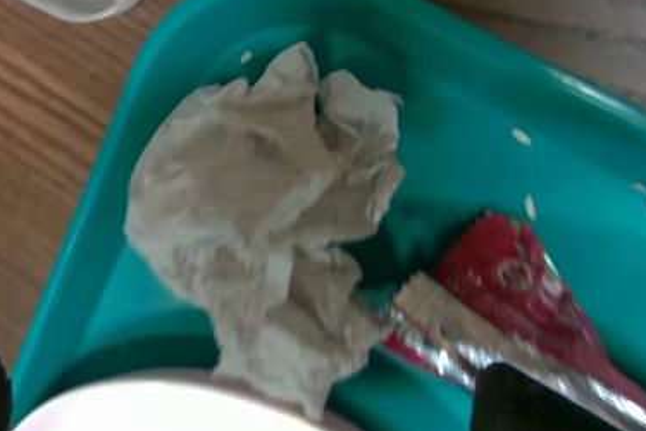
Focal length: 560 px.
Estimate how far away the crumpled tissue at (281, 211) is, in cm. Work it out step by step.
Real size ~ 6.6 cm
Opposite edges: (213, 332), (356, 80)
Apparent size = sqrt((356 - 213)**2 + (332 - 80)**2) = 290 px
Depth = focal length * real size / apparent size = 560 * 6.6 / 290 = 12.7 cm
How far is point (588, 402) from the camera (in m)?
0.120
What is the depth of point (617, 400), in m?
0.121
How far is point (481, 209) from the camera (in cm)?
14.7
